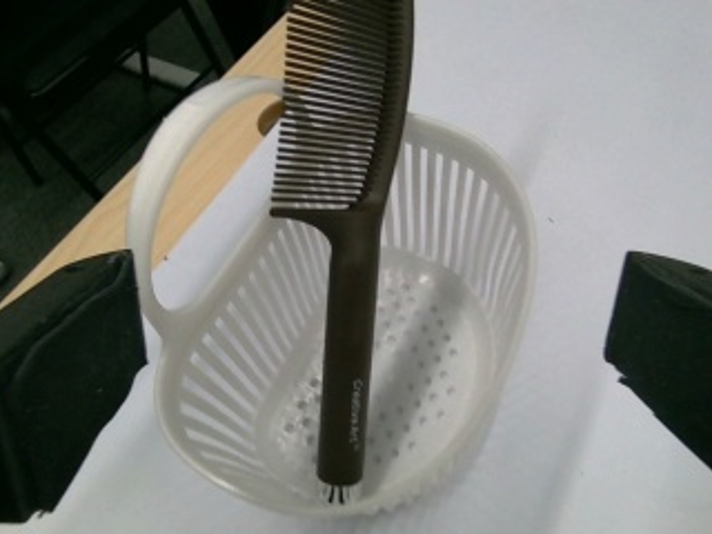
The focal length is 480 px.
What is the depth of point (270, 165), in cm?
31.2
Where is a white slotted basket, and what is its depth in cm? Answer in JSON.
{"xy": [243, 337], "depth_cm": 17.9}
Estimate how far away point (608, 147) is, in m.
0.279
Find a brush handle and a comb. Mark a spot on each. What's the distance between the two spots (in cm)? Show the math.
Brush handle: at (354, 250), depth: about 16.0 cm
Comb: at (348, 54), depth: about 15.4 cm
Difference across the image: about 6.3 cm
Depth difference = 16.0 - 15.4 = 0.6 cm
Straight-line distance = sqrt(difference across the image^2 + depth difference^2) = sqrt(6.3^2 + 0.6^2) = 6.3 cm
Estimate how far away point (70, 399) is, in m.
0.070
